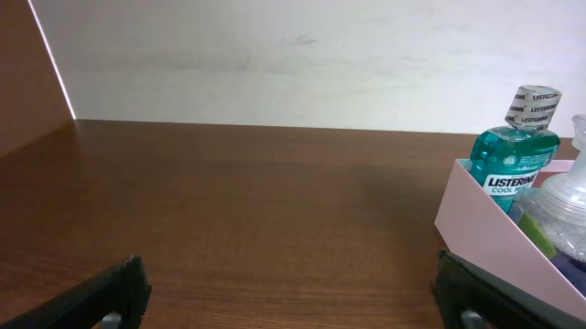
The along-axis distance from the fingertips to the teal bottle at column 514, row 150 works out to 17.7 cm.
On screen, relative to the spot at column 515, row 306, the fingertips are higher.
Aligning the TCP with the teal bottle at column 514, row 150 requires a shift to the right.
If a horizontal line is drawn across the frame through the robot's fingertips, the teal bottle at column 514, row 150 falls above it.
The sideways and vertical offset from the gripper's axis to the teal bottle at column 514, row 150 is 20.2 cm to the right and 3.4 cm down.
